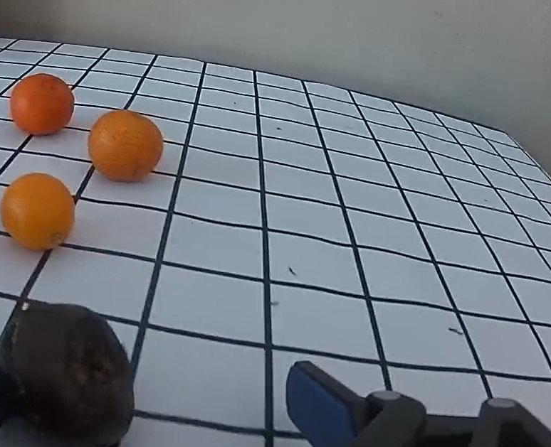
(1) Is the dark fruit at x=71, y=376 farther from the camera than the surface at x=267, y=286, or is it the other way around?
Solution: the surface at x=267, y=286
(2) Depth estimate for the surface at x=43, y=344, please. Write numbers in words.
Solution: eleven centimetres
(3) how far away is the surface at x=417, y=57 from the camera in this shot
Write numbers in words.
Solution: fifty-four centimetres
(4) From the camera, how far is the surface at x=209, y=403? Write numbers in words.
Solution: seventeen centimetres
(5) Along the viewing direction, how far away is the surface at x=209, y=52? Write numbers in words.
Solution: fifty-three centimetres
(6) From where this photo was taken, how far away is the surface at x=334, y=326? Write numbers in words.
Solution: twenty-two centimetres
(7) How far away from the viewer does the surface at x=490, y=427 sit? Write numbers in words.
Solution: eight centimetres
